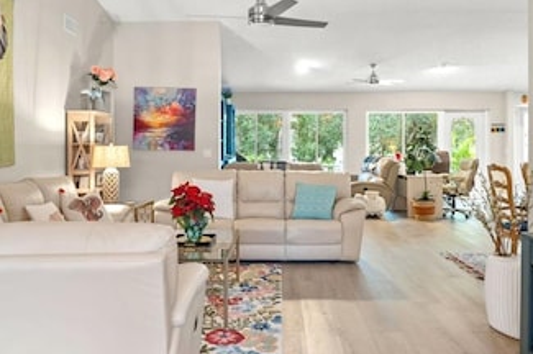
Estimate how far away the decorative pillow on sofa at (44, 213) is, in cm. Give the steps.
Opposite edges: (26, 213), (61, 211)
Physical size ≈ 30.1 cm
Size in pixels = √((61 − 26)² + (213 − 211)²) = 35 px
Focal length ≈ 470 px
Depth = focal length × physical size / size in pixels = 470 × 30.1 / 35 = 404.2 cm
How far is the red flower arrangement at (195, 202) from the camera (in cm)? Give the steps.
Opposite edges: (169, 202), (214, 202)
Physical size ≈ 32.6 cm
Size in pixels = 214 − 169 = 45 px
Depth = focal length × physical size / size in pixels = 470 × 32.6 / 45 = 340.5 cm
